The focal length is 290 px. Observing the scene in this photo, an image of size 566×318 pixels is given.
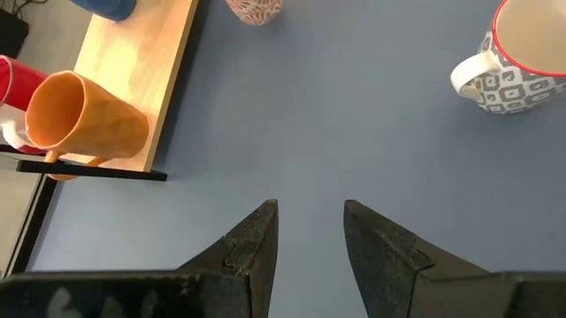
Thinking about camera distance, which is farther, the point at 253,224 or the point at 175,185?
the point at 175,185

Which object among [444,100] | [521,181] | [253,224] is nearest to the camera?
[253,224]

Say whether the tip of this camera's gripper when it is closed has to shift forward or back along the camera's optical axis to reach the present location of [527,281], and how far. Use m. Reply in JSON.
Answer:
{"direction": "back", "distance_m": 0.075}

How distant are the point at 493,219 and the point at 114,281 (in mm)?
329

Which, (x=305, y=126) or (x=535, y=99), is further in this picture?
(x=305, y=126)

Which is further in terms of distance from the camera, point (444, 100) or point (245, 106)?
point (245, 106)

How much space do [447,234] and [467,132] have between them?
0.107 meters

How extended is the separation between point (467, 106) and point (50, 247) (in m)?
0.612

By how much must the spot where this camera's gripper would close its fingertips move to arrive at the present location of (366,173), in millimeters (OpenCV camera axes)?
(80, -6, 208)

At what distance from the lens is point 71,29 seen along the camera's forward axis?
6.558 feet

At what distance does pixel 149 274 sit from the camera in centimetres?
3.6

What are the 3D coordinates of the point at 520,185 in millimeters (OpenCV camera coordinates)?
(226, 22, 272)

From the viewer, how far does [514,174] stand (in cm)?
27.5

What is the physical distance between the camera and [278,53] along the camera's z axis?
38.1 cm

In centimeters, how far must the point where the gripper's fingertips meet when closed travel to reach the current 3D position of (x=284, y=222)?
23.3

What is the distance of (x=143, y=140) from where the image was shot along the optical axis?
14.90 inches

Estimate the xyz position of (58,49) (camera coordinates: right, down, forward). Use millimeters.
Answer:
(-1614, -805, 2016)

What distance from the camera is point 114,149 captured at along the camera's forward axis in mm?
348

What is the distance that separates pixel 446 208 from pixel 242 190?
0.750 ft

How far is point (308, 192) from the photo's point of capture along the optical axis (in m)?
0.335

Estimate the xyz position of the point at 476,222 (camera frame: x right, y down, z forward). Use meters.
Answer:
(0.187, 0.059, 0.278)

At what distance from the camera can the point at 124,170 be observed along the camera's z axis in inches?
13.85

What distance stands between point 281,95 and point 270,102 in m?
0.017

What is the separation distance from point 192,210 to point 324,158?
0.613 ft

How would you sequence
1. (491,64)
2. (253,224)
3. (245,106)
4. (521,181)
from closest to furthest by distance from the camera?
(253,224) → (491,64) → (521,181) → (245,106)

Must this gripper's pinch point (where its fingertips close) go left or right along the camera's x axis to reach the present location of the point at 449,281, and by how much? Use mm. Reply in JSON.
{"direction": "right", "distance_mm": 18}

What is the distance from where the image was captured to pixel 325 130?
13.43 inches
